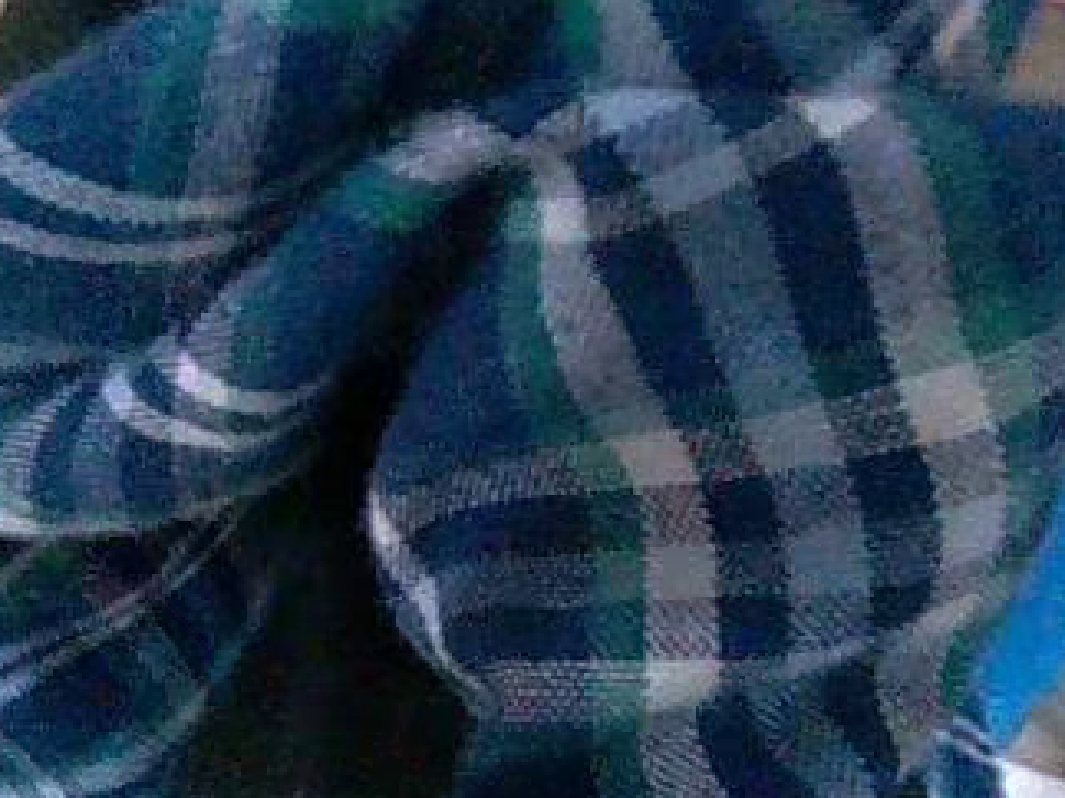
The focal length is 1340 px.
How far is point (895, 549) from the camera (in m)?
0.06
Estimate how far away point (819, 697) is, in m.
0.06
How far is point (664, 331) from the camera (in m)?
0.06
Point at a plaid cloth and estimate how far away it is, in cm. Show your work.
Location: (588, 110)
Opposite edges: (42, 77), (1039, 528)
Size in the image = sqrt((1039 - 42)^2 + (528 - 77)^2) = 1094 px
Physical size: about 4.7 cm
Distance = focal length * physical size / size in the image = 1340 * 4.7 / 1094 = 5.8 cm
